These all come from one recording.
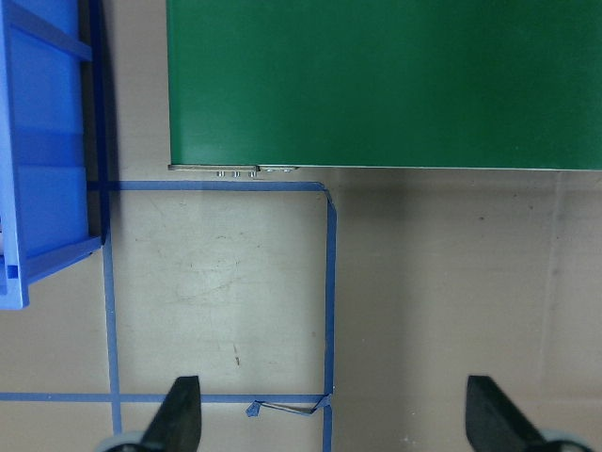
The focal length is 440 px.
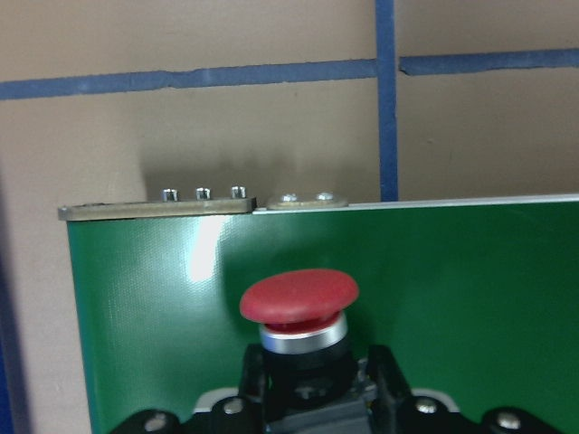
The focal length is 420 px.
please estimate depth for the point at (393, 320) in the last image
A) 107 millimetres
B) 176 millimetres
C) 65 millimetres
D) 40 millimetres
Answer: B)
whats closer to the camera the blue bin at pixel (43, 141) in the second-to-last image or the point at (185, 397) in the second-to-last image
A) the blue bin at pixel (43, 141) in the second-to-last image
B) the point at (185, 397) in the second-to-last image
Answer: B)
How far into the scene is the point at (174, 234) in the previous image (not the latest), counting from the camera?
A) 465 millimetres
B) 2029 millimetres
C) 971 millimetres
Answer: A)
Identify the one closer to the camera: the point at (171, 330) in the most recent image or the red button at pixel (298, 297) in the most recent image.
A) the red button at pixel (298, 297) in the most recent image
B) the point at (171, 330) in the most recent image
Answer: A)
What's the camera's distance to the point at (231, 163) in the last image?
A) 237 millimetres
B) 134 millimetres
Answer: A)
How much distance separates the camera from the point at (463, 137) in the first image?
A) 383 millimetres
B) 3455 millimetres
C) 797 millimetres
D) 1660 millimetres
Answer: A)
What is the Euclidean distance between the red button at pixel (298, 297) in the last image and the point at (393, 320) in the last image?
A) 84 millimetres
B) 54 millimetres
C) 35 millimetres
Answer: B)
